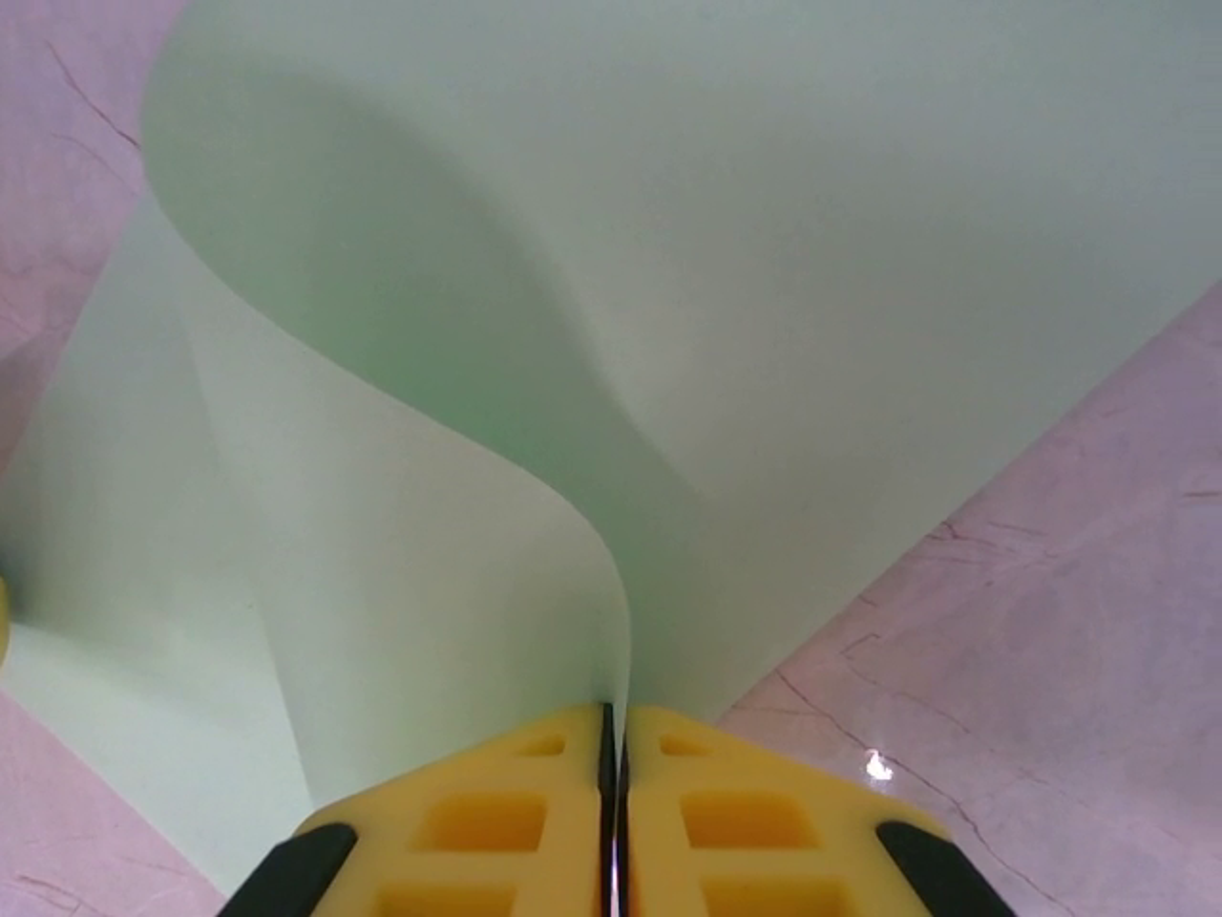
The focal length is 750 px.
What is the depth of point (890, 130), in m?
0.074
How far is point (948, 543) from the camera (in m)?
0.084
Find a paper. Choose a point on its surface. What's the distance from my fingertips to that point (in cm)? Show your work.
Where the fingertips would meet: pixel (614, 744), depth ≈ 9.3 cm
Paper: pixel (608, 323), depth ≈ 8.6 cm
Ahead = object depth - fingertip depth = 8.6 - 9.3 = -0.7 cm
Right of the fingertips ≈ -0.1 cm
Down from the fingertips ≈ -5.1 cm
Total distance = √(ahead² + right² + down²) = √((-0.7)² + (-0.1)² + (-5.1)²) = 5.1 cm
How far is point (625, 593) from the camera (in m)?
0.094
